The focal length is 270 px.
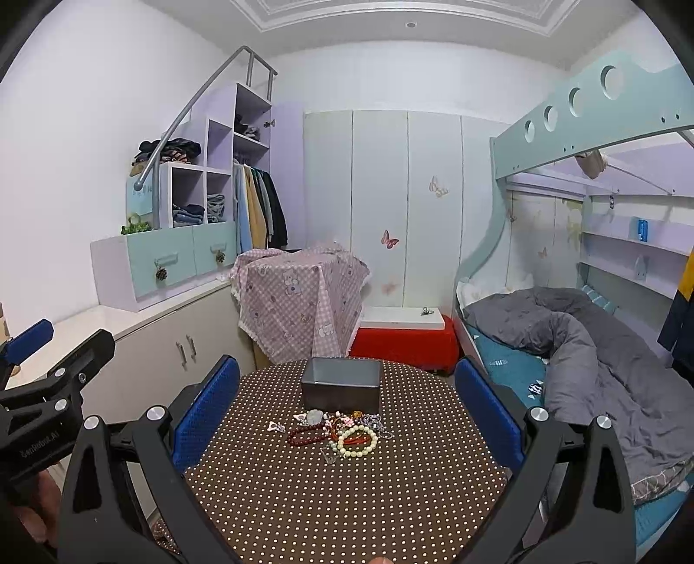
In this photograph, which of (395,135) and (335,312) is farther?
(395,135)

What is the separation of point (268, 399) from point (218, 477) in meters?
0.22

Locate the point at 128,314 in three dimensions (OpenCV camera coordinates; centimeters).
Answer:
(-82.3, 12.1, 77.0)

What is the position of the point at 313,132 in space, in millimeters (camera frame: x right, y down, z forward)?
(-232, -1117, 1764)

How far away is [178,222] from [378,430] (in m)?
1.12

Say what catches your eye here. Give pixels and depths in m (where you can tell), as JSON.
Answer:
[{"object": "round brown polka-dot table", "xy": [347, 498], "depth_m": 0.274}, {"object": "pink checked cloth", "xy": [299, 299], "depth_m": 1.276}, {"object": "cream bead bracelet", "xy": [358, 441]}, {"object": "open grey box", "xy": [343, 383], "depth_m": 0.450}, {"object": "grey duvet", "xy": [607, 359]}, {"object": "dark red bead bracelet", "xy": [306, 435]}]

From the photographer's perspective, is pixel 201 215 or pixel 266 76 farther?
pixel 266 76

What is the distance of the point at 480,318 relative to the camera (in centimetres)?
142.5

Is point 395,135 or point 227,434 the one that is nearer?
point 227,434

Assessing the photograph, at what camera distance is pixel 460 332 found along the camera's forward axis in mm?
1607

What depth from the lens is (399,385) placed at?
0.54m

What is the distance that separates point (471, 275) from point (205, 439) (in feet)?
6.49

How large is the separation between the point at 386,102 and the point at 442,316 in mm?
1589

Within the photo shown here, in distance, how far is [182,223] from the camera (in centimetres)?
103.9

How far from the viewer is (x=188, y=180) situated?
3.734 feet

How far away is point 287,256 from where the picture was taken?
59.99 inches

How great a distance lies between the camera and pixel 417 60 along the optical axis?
4.879 feet

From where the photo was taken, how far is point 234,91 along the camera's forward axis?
122.9 cm
